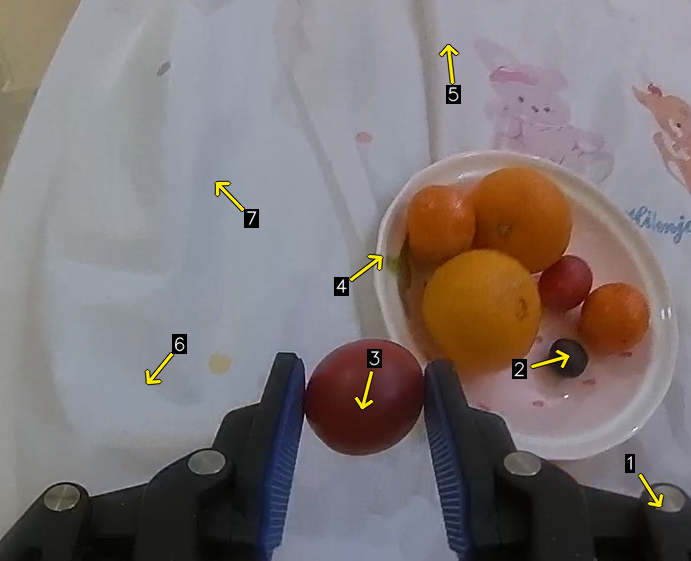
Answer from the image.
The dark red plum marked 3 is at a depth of 11.4 centimetres.
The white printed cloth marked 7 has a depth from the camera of 25.7 centimetres.
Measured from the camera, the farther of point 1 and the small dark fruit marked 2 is the small dark fruit marked 2.
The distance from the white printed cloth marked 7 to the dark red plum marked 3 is 18.1 centimetres.
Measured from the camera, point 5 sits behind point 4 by 11.4 centimetres.
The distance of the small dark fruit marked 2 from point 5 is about 26.7 centimetres.
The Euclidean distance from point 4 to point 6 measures 13.1 centimetres.
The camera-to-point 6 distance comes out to 20.0 centimetres.
